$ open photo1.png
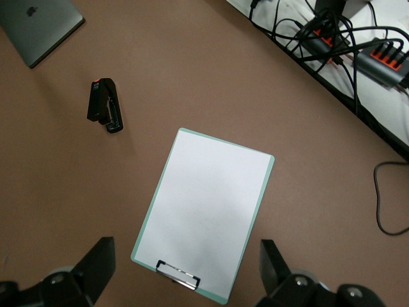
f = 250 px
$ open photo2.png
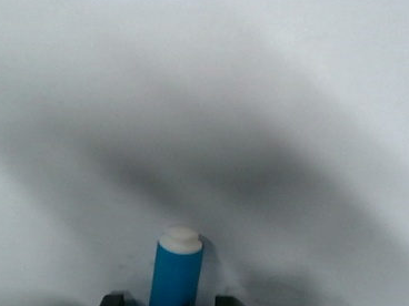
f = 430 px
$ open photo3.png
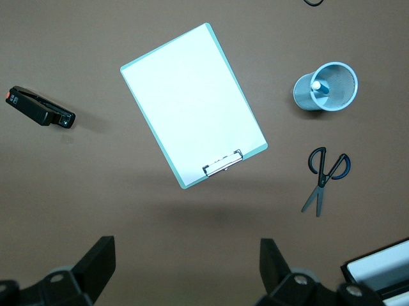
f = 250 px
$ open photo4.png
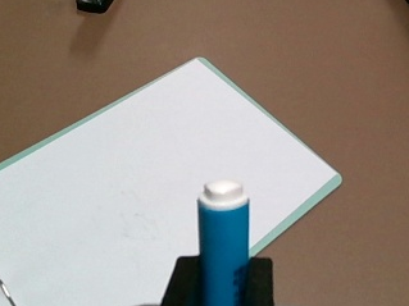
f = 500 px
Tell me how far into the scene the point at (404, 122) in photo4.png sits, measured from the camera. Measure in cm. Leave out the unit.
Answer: 50.2
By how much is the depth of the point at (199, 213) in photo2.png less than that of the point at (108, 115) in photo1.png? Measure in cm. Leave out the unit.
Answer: 40.7
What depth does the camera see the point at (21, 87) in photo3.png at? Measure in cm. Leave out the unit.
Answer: 54.3
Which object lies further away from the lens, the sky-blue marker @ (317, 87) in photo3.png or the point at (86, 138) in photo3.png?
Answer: point at (86, 138) in photo3.png
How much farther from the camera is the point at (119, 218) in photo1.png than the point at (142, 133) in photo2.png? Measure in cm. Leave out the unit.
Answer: 40.6
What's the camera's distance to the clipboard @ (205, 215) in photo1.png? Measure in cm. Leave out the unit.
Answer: 51.4
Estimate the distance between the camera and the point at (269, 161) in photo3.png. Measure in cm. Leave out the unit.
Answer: 56.7
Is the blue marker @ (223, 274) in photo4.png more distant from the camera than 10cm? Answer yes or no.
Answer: yes
